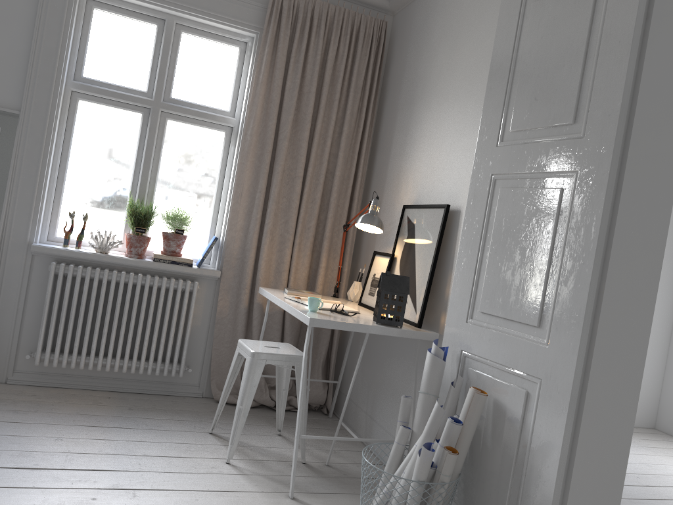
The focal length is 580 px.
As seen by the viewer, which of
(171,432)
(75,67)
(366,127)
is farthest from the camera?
(366,127)

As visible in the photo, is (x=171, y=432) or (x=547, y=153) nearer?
(x=547, y=153)

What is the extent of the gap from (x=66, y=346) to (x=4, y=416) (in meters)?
0.56

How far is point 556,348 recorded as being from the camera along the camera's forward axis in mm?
1947

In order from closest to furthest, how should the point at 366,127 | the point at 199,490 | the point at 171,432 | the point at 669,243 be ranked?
the point at 199,490 < the point at 171,432 < the point at 366,127 < the point at 669,243

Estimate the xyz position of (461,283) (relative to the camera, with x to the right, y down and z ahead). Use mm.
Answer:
(517, 135, 2408)

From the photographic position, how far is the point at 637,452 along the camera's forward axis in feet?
13.7

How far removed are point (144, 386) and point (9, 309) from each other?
0.90m

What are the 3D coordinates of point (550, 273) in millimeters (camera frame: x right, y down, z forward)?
(744, 79, 2026)

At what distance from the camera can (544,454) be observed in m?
1.93

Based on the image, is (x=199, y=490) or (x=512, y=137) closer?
(x=512, y=137)

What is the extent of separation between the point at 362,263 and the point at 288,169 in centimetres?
78

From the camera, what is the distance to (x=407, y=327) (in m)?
2.78

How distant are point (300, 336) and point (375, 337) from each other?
606 millimetres

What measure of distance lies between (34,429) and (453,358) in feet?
6.55

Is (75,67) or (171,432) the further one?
(75,67)

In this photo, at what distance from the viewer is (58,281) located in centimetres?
332

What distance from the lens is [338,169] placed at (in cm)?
379

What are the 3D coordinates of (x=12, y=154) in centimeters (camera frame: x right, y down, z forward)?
(-183, -54, 329)

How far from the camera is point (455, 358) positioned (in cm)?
237

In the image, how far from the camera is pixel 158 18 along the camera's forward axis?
3616mm

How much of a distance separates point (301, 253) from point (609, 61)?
226 centimetres

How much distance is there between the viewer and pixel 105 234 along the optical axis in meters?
3.50
